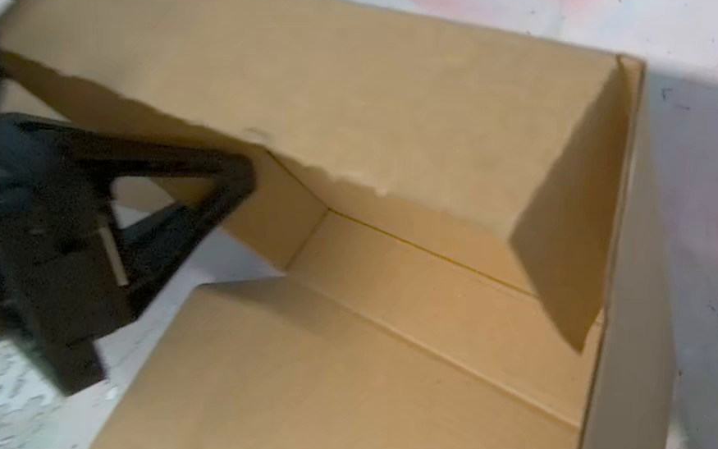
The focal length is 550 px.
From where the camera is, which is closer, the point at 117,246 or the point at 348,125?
the point at 348,125

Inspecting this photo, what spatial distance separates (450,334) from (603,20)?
18.0cm

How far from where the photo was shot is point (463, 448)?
0.221 meters

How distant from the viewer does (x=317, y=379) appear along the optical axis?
273mm

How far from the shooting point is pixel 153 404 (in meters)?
0.316

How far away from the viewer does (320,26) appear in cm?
13.8

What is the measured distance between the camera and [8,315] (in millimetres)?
219

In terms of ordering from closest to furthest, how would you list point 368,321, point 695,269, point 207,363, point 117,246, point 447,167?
point 447,167 → point 695,269 → point 117,246 → point 368,321 → point 207,363

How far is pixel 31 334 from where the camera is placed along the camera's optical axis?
0.210 meters

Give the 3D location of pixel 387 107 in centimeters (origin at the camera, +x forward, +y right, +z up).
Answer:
(11.4, 0.7, 2.1)

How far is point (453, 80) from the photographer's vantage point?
0.358 ft

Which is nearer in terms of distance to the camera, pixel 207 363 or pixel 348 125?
pixel 348 125

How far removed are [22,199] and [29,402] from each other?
0.699ft

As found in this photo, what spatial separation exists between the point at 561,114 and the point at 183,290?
285 mm

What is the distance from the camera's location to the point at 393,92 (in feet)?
0.376

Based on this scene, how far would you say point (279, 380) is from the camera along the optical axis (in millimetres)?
284

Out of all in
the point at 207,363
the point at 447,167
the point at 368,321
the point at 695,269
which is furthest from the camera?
the point at 207,363

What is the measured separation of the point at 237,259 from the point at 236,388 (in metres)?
0.070

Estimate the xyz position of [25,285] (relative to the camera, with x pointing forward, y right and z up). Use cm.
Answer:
(19.7, -9.1, -1.9)

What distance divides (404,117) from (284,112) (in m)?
0.030

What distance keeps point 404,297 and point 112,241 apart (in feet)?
0.373

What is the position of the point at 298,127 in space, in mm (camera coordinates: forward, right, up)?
(124, -10, 17)

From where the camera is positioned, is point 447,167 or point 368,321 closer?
point 447,167
